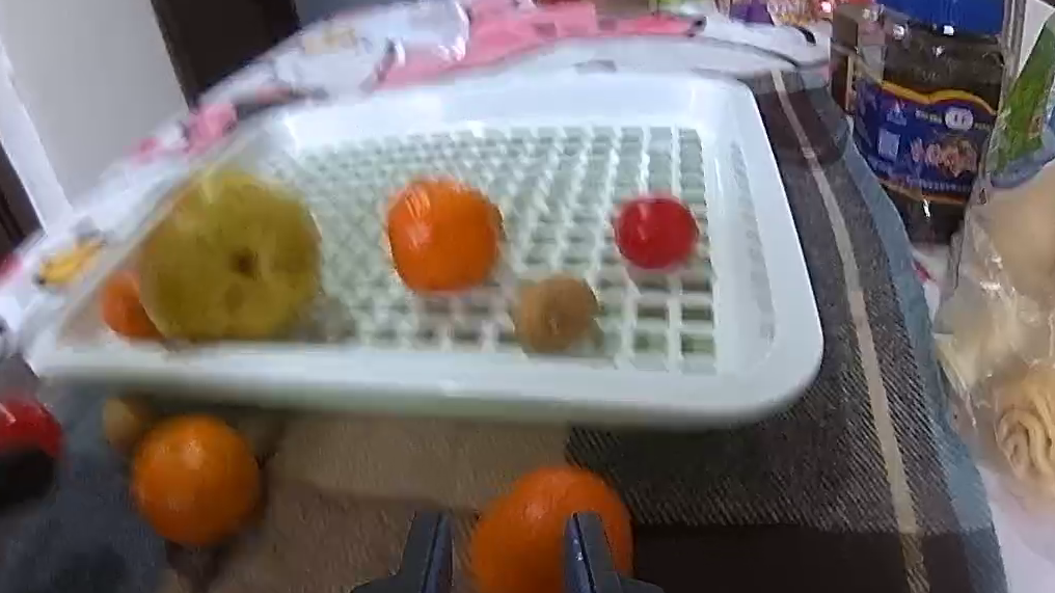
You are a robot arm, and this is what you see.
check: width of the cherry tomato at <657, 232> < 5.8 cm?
Yes.
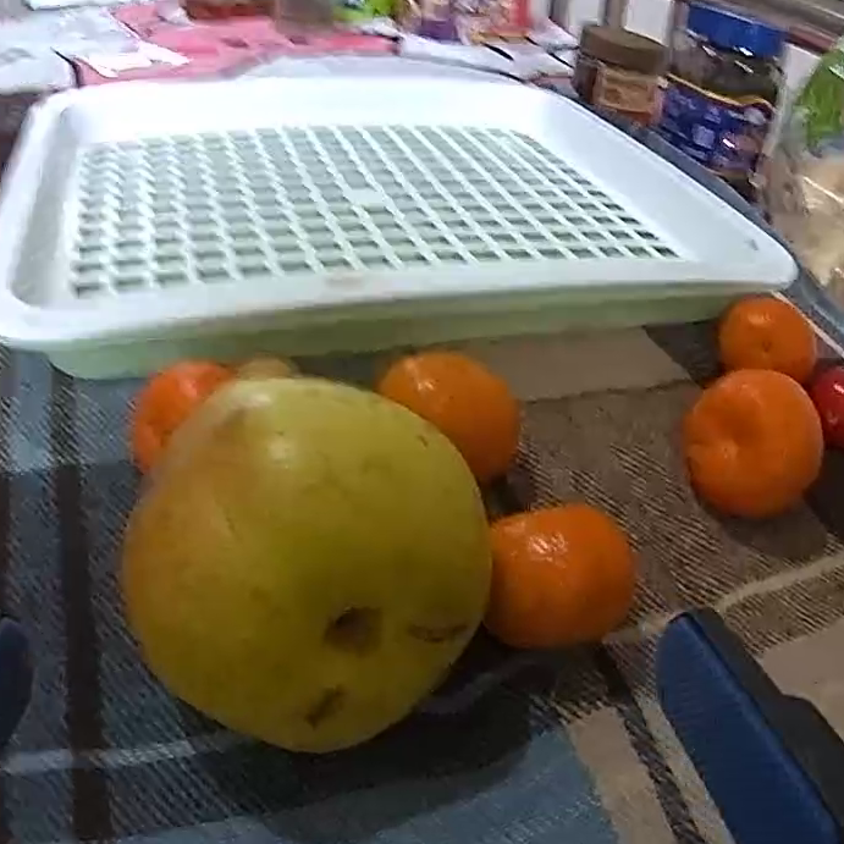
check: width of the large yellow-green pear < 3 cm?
No.
